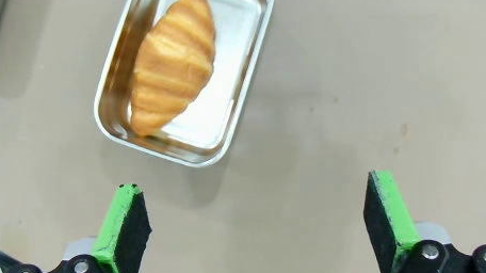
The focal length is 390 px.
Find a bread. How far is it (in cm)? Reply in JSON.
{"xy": [174, 63], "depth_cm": 33.7}
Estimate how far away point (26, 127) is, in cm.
38.8
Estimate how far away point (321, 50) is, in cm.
38.2
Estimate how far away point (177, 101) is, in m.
0.355
